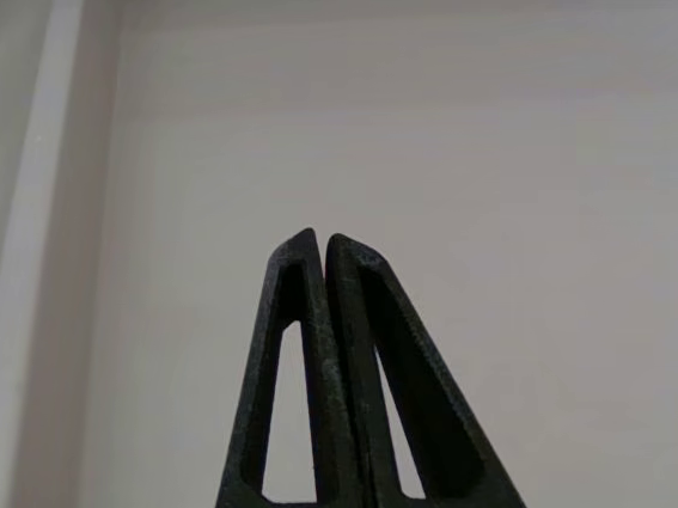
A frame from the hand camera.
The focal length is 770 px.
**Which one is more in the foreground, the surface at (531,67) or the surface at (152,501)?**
the surface at (152,501)

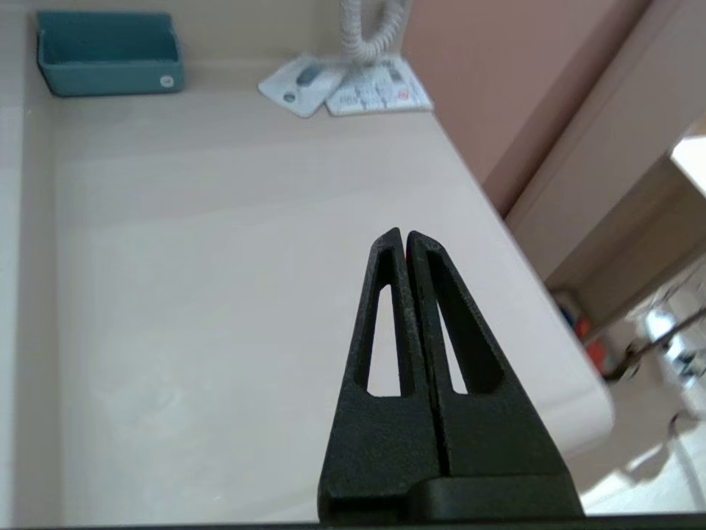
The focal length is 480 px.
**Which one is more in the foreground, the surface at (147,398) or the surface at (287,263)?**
the surface at (147,398)

